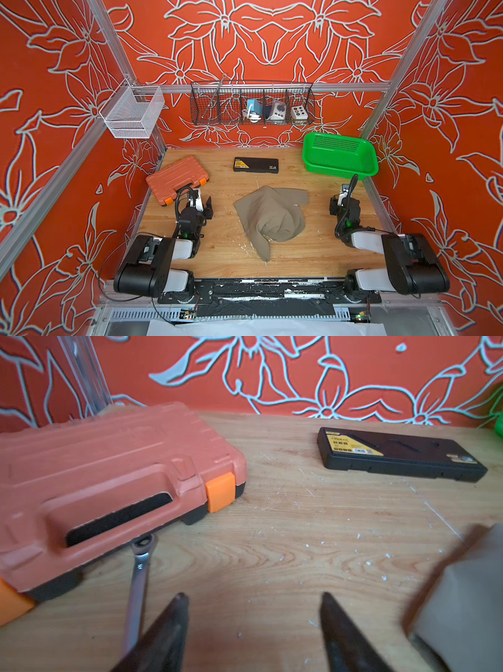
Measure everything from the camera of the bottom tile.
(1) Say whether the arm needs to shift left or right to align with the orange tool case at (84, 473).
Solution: Left
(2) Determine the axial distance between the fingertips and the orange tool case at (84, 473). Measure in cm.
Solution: 11.1 cm
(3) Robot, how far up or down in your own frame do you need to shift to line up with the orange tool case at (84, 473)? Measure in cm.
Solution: Up by 1.2 cm
